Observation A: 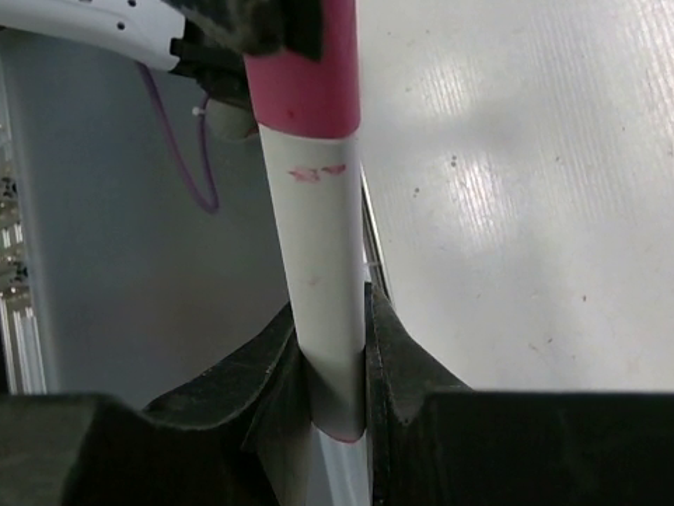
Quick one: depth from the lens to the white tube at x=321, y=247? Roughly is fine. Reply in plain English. It's 90 mm away.
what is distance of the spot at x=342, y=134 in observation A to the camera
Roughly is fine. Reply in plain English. It's roughly 77 mm from the lens.
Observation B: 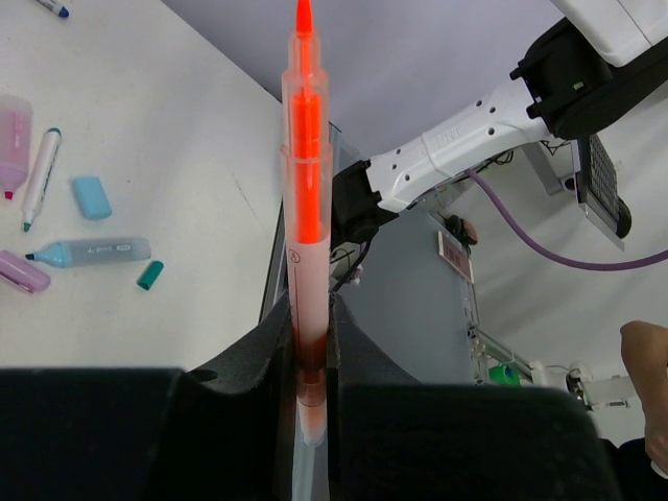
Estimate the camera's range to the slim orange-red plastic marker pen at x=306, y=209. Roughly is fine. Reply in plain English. I'd say 85 mm.
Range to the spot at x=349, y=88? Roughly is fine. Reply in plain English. The camera is 731 mm from the spot at x=349, y=88.
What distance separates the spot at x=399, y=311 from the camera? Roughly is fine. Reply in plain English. It's about 717 mm away.
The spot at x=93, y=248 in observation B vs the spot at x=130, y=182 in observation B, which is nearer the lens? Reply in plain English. Should be the spot at x=93, y=248 in observation B.
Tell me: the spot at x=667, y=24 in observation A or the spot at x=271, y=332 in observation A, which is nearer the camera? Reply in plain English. The spot at x=271, y=332 in observation A, by the look of it.
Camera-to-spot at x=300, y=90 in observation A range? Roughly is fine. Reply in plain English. Roughly 71 mm from the viewpoint.
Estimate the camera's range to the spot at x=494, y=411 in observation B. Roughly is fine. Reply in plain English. Roughly 34 mm.
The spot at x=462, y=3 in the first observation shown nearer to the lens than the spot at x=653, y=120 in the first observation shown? Nope.
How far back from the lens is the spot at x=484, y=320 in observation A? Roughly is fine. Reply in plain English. Approximately 451 mm.
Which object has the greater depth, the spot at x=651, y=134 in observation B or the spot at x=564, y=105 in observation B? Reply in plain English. The spot at x=651, y=134 in observation B lies farther out.
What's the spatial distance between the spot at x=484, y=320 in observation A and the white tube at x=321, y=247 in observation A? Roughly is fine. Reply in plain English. My estimate is 385 mm.
